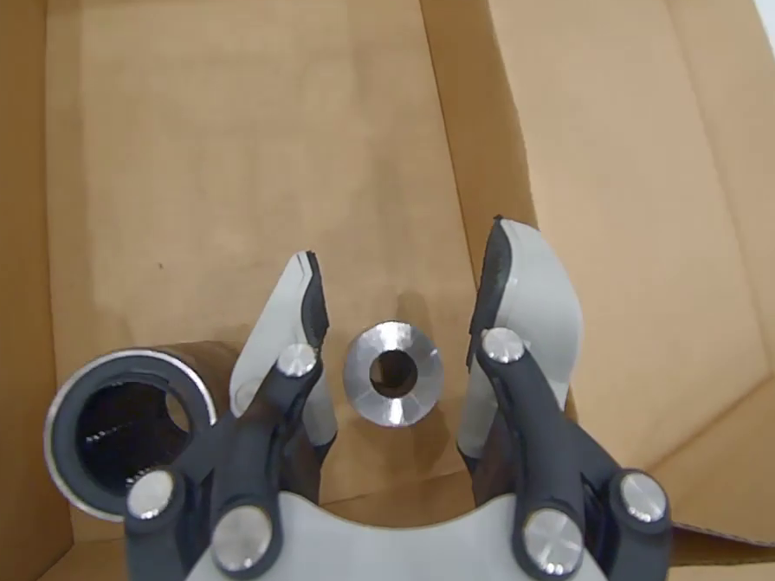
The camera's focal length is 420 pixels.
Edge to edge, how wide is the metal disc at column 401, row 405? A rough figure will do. The metal disc at column 401, row 405 measures 4 cm across.
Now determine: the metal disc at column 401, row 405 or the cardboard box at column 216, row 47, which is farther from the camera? Between the metal disc at column 401, row 405 and the cardboard box at column 216, row 47, the object deeper in the scene is the cardboard box.
